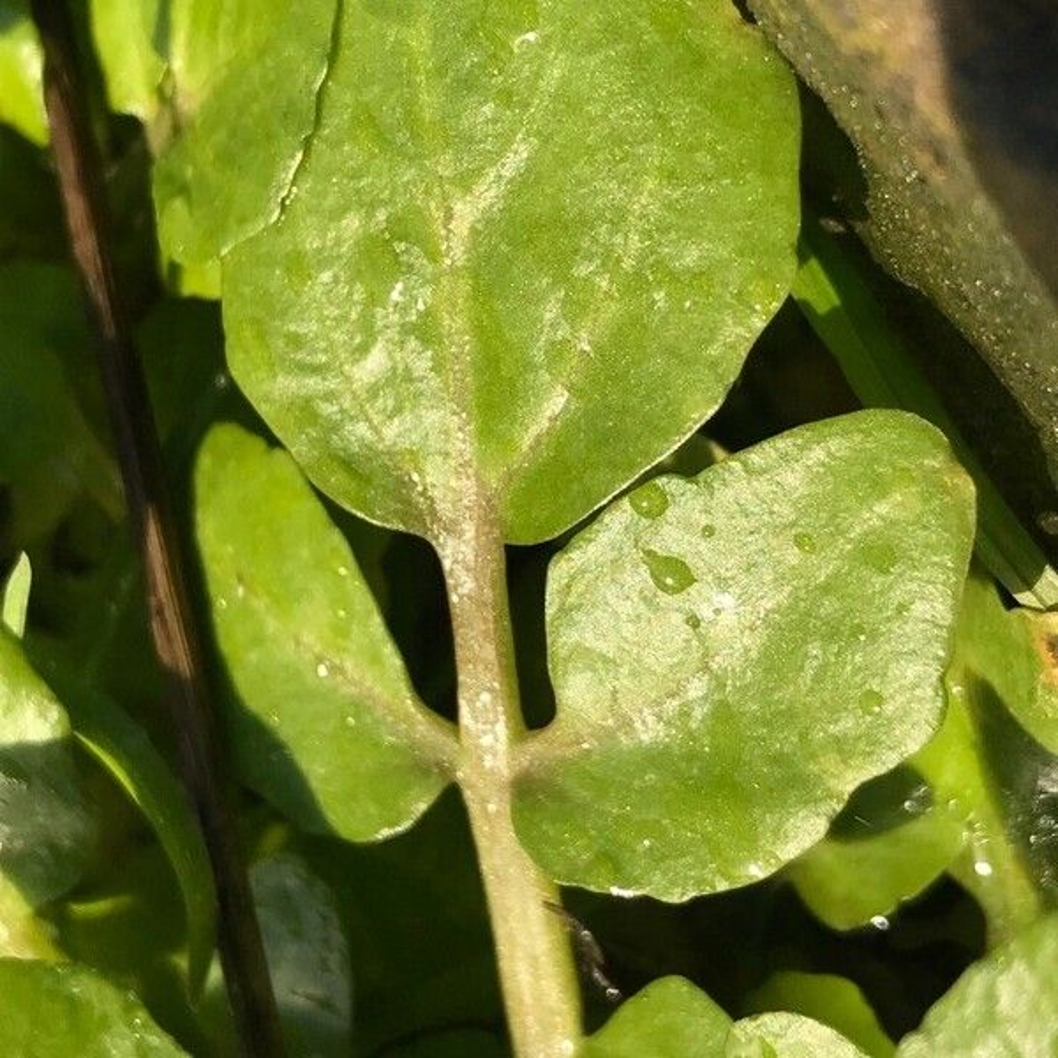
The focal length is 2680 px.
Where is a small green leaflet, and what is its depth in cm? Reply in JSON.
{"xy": [743, 655], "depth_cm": 8.3}
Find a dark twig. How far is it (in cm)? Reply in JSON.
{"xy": [588, 953], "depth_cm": 9.1}
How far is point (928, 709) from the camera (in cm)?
8.2
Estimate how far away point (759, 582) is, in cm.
8.3
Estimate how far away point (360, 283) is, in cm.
8.6
